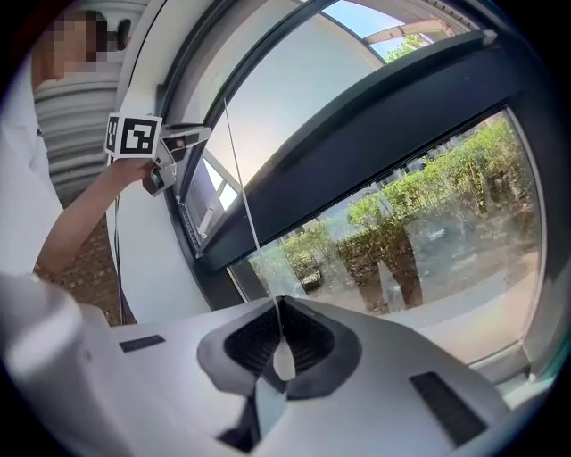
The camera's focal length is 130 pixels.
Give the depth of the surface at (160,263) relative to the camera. That's 359mm.
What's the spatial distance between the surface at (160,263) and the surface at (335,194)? Close to 553mm.
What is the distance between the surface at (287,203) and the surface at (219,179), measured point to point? That's roughly 600mm.
